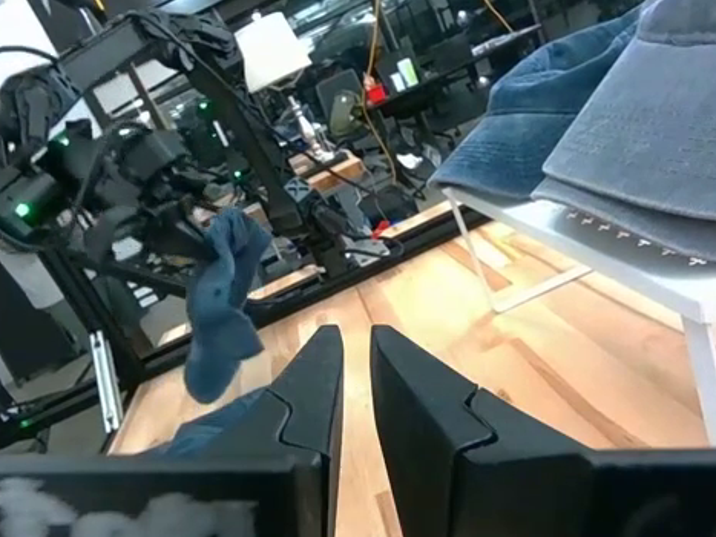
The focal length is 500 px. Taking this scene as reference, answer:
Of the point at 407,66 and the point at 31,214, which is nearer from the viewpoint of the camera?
the point at 31,214

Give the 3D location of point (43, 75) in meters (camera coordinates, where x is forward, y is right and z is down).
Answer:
(0.457, -0.304, -0.187)

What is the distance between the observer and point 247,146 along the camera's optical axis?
67.8cm

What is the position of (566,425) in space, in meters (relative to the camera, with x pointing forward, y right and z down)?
(0.384, 0.155, 0.118)

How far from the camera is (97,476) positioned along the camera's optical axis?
32mm

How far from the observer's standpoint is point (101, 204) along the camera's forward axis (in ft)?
1.51

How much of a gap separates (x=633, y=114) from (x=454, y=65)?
4.20 meters

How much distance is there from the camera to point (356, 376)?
55.2 centimetres

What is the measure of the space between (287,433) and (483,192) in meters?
0.38

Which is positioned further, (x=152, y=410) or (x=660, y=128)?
(x=152, y=410)

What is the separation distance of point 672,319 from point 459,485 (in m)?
0.46

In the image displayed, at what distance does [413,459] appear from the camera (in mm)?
80

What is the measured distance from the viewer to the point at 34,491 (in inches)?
1.24

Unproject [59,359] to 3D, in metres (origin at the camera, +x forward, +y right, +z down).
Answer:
(3.400, -2.144, 0.655)

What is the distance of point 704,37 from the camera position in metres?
0.22

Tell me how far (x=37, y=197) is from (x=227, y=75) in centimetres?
29.7

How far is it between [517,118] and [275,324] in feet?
1.67

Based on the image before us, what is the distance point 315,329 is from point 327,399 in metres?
0.63

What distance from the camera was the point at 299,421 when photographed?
0.07m

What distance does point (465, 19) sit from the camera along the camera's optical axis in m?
4.08

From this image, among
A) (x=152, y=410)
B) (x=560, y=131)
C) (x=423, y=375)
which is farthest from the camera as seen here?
(x=152, y=410)

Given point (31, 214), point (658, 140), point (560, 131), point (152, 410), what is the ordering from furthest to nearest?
1. point (152, 410)
2. point (31, 214)
3. point (560, 131)
4. point (658, 140)

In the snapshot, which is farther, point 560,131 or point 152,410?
point 152,410
